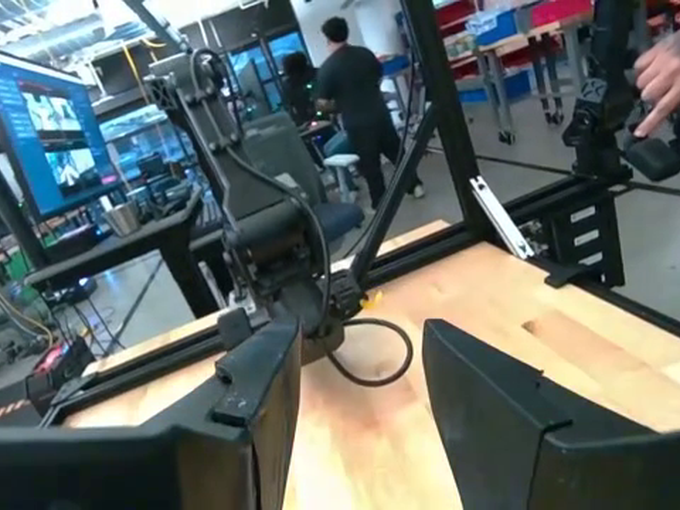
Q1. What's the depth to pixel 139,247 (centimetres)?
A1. It's 120.7 cm away.

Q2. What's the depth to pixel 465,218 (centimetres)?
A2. It's 75.8 cm away.

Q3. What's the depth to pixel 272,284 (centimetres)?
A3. It's 45.0 cm away.

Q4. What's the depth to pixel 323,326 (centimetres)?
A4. It's 45.3 cm away.

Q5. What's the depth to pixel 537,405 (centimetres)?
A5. It's 6.5 cm away.

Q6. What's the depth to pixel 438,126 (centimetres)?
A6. It's 69.9 cm away.

